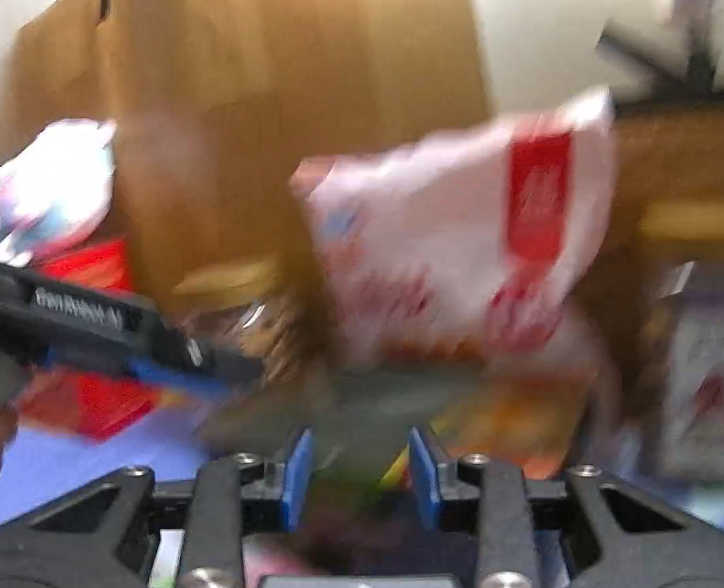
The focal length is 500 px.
Q: The brown cardboard box at column 269, row 53 or the surface at column 508, row 180: which one is farther away from the camera?
A: brown cardboard box at column 269, row 53
Q: What's the depth of the surface at column 383, row 312 in this frame? Report lengths in centimetres. Round it. Leave out the unit.
A: 36
Q: Report the depth value at the surface at column 187, row 260. Report lengths in centimetres. Round it. Leave out the unit.
A: 52
Q: Depth estimate for the surface at column 395, row 124, please. Report lengths in centimetres. Round it. Leave out the unit.
A: 39
Q: Looking at this photo, what's the depth of the surface at column 347, row 159? Report lengths in centimetres. Round it. Leave out the unit.
A: 42
Q: Let me know the depth of the surface at column 696, row 70. Report lengths in centimetres. Round it. Leave out the unit.
A: 28
